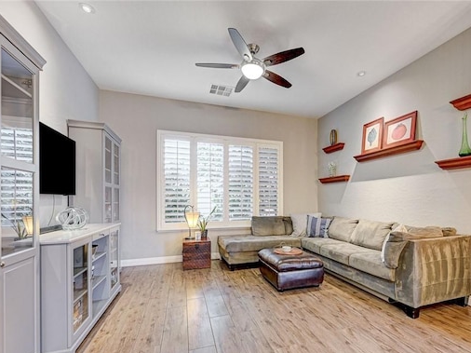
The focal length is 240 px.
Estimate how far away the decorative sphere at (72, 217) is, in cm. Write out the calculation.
Edges: (56, 218), (88, 218)
Physical span ≈ 33.4 cm
Span in pixels = 88 − 56 = 32 px
Distance from the camera = focal length × physical span / span in pixels = 240 × 33.4 / 32 = 250.5 cm
